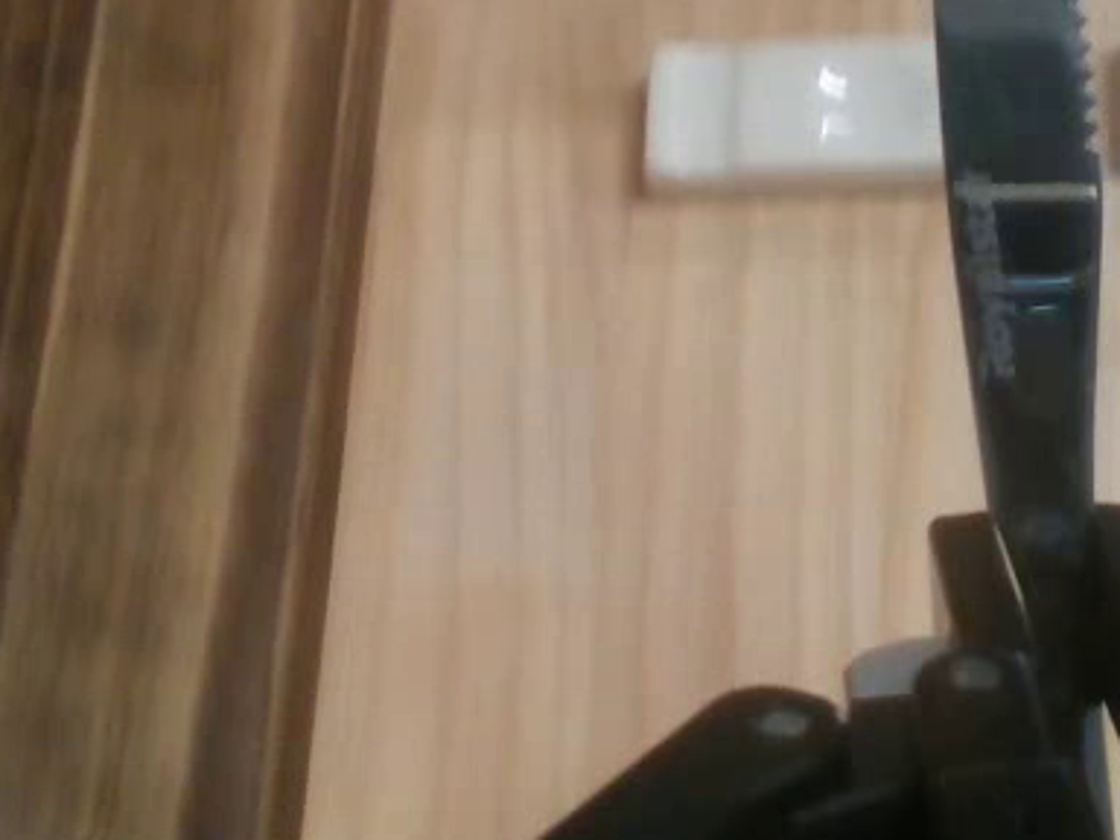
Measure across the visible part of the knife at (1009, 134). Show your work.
Real size ≈ 1.4 cm
Edges: (942, 140), (1093, 127)
Size in the image = √((1093 − 942)² + (140 − 127)²) = 152 px
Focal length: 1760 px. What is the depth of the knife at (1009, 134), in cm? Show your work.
Distance = focal length × real size ÷ size in the image = 1760 × 1.4 ÷ 152 = 16.2 cm
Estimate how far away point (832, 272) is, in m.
0.408
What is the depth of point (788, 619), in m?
0.386
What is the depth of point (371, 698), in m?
0.393
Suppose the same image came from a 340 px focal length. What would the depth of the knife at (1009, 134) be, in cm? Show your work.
Distance = focal length × real size ÷ size in the image = 340 × 1.4 ÷ 152 = 3.1 cm
